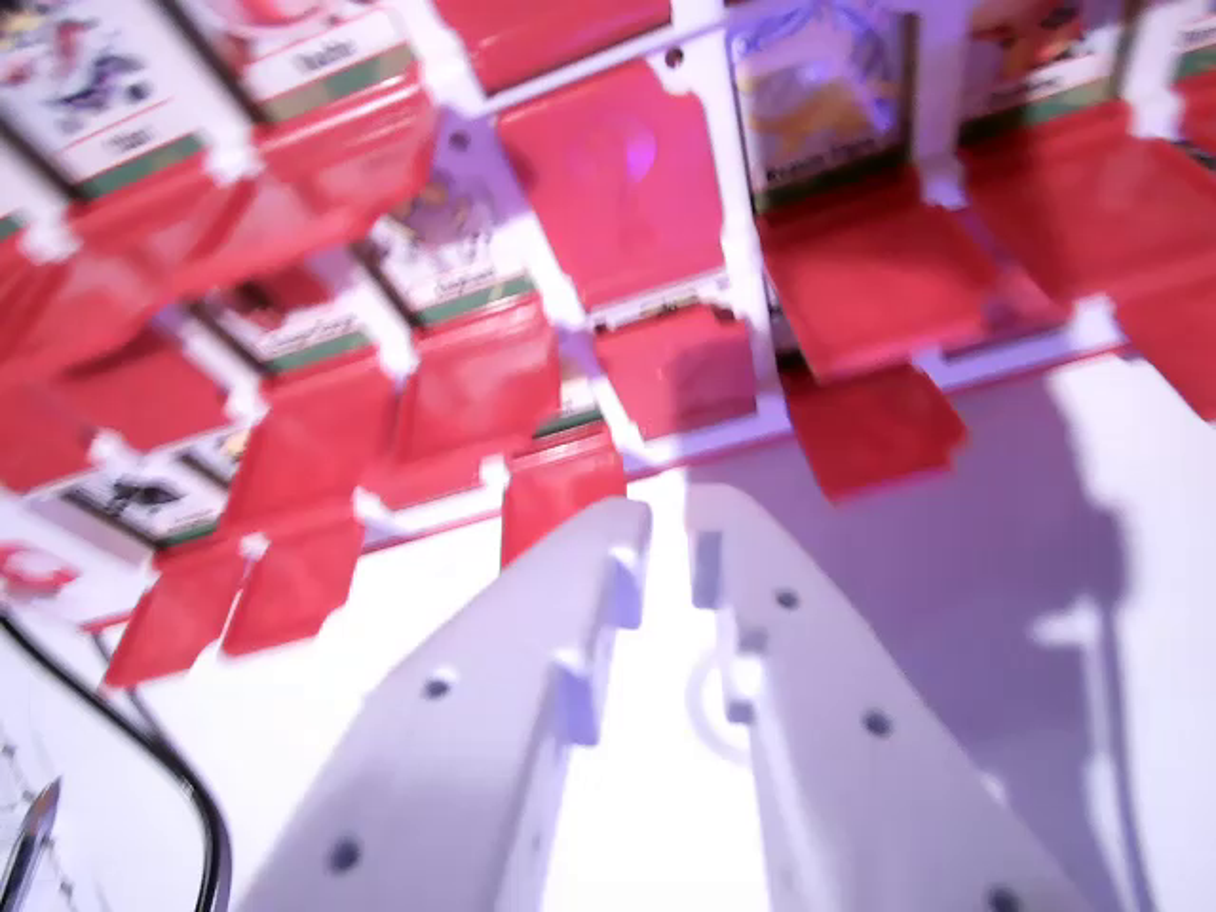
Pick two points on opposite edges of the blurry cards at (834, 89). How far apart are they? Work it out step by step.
Actual span ≈ 2.3 cm
Endpoints: (740, 106), (903, 78)
Span in pixels = √((903 - 740)² + (106 - 78)²) = 165 px
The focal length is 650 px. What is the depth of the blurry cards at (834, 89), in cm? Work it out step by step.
Depth = focal length × actual span / span in pixels = 650 × 2.3 / 165 = 9.1 cm
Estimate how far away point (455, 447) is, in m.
0.10
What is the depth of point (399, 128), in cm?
8.0
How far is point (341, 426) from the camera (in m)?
0.11
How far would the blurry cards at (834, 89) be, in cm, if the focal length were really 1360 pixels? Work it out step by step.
Depth = focal length × actual span / span in pixels = 1360 × 2.3 / 165 = 19.0 cm
